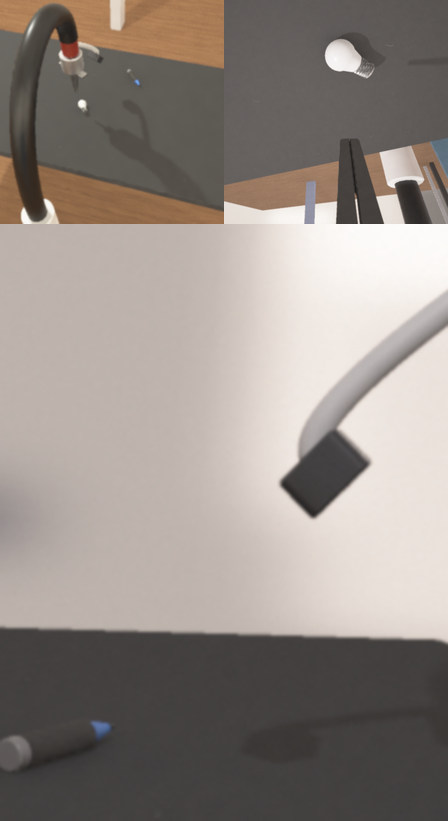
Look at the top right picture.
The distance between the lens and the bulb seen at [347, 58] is 0.144 m.
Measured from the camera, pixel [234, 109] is 0.223 m away.
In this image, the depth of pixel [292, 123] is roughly 0.254 m.
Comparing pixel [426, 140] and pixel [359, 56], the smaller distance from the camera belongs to pixel [359, 56].
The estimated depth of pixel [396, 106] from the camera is 0.236 m.
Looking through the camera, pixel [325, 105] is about 0.226 m away.
